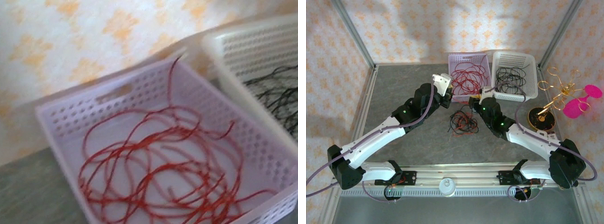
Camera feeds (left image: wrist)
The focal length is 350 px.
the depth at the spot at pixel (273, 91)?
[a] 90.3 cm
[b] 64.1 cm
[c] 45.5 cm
[b] 64.1 cm
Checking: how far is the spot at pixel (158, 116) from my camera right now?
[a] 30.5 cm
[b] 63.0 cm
[b] 63.0 cm
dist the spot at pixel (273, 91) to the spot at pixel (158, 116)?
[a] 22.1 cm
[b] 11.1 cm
[a] 22.1 cm
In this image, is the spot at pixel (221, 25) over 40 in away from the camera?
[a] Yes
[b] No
[b] No
